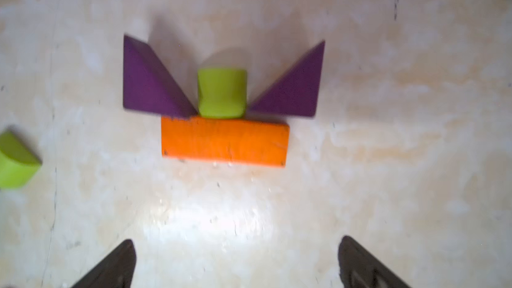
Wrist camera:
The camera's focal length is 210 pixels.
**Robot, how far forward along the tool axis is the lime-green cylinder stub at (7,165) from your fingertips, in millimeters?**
67 millimeters.

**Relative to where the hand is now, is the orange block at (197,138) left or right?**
Left.

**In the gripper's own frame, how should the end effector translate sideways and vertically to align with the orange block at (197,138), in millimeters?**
Left by 25 millimeters; up by 22 millimeters.

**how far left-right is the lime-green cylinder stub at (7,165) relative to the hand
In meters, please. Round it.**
Left by 0.17 meters.

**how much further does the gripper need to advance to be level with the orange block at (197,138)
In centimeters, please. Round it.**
7 centimeters.

